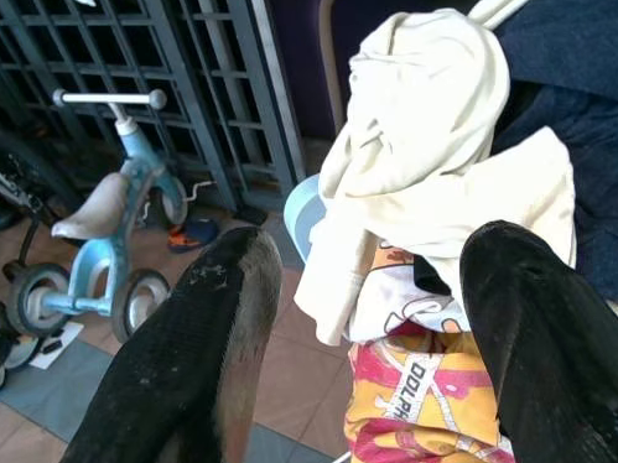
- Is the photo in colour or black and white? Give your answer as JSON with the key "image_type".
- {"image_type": "colour"}
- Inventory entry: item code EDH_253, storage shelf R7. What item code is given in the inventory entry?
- The item code is EDH_253.
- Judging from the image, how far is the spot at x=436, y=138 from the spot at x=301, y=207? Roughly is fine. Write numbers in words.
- one hundred seventy-eight millimetres
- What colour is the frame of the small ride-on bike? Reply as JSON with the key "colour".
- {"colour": "light blue"}
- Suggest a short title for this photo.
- Clothes pile near a child's bike
